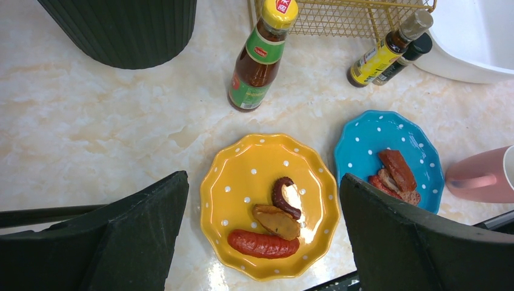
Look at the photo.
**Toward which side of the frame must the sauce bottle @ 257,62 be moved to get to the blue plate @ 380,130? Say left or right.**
right

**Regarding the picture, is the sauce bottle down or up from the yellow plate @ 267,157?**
up

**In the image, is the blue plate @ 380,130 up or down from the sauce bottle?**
down

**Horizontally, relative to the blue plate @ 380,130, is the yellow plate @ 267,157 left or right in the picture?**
left

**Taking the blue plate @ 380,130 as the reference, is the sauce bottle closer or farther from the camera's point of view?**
closer

